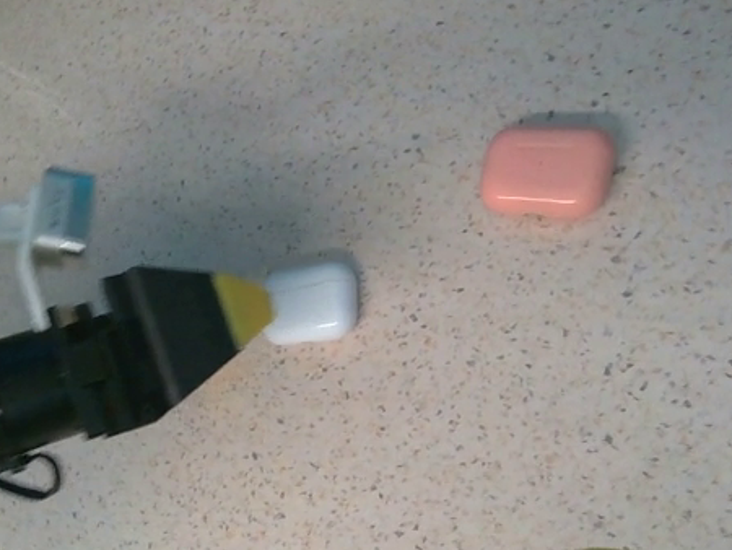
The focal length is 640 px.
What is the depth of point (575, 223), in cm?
31.0
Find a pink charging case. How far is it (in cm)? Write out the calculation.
Location: (547, 171)
Edges: (483, 165), (610, 176)
Size in the image = sqrt((610 - 483)^2 + (176 - 165)^2) = 127 px
Physical size ≈ 5.8 cm
Distance = focal length * physical size / size in the image = 640 * 5.8 / 127 = 29.2 cm
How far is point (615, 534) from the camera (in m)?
0.28
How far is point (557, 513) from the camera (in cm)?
29.1
